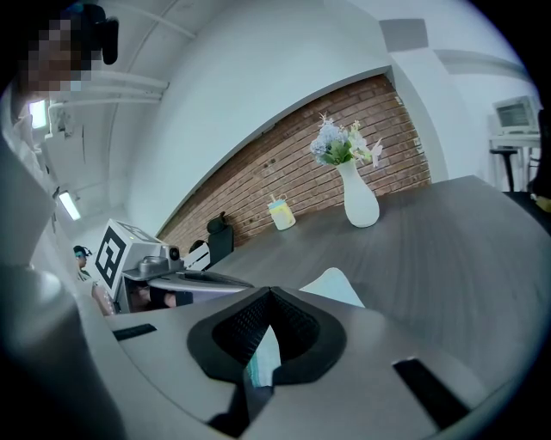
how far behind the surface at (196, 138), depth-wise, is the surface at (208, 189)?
31.5 cm
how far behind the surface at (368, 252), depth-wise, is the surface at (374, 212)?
6.7 cm
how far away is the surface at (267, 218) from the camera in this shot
115.2 cm
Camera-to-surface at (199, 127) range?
90.9 cm
